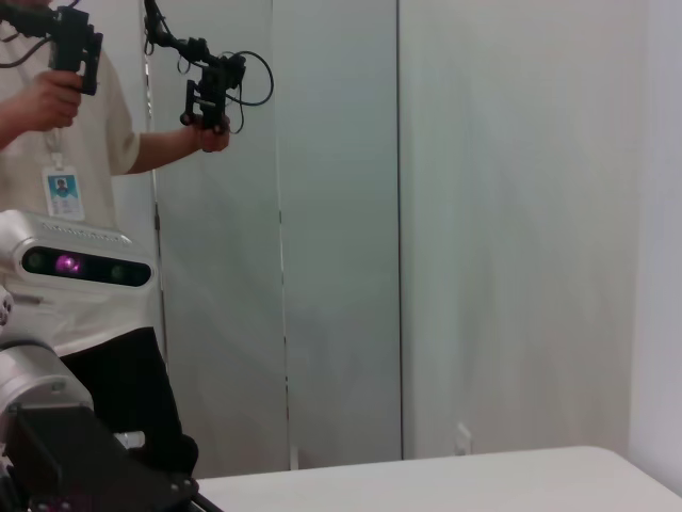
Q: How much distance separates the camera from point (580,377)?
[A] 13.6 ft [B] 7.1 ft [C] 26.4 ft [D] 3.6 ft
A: D
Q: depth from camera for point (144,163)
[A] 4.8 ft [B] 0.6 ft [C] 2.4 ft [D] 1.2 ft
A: A
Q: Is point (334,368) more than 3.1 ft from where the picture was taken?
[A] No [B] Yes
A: B
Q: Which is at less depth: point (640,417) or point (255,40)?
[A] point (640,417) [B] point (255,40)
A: A
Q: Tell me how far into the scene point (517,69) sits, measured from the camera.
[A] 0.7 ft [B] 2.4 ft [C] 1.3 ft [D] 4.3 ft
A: D
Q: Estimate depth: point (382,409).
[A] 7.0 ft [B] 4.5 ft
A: A
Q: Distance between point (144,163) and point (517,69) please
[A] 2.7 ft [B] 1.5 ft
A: A
